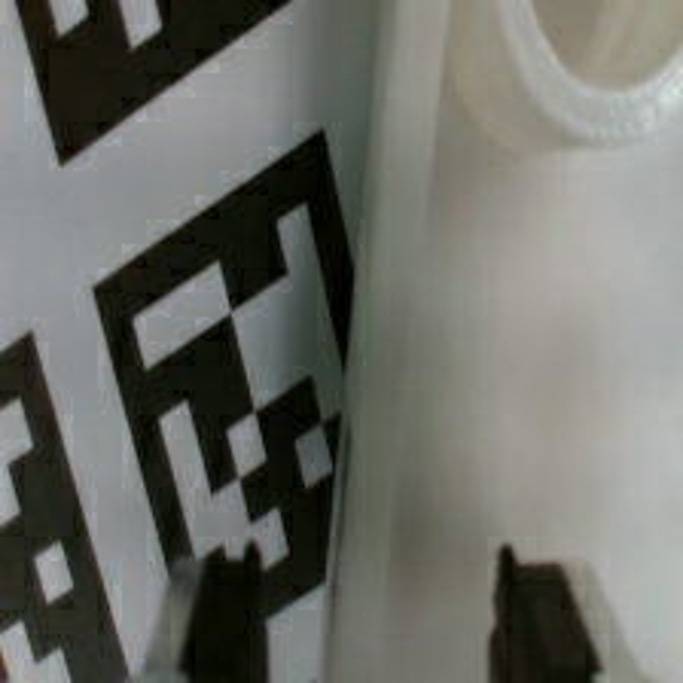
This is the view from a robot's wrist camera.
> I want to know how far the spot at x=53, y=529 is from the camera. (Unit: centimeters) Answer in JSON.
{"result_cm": 9.9}
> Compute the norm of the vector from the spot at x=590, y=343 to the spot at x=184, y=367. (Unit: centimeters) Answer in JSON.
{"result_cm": 8.0}
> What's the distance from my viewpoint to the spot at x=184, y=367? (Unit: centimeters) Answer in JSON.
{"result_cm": 9.6}
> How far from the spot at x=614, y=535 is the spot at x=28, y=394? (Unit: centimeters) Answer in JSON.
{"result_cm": 12.0}
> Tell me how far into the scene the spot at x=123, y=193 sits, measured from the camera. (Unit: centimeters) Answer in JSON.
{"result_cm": 9.3}
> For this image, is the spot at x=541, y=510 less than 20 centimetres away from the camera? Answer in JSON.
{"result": true}
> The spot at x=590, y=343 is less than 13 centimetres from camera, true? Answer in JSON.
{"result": true}
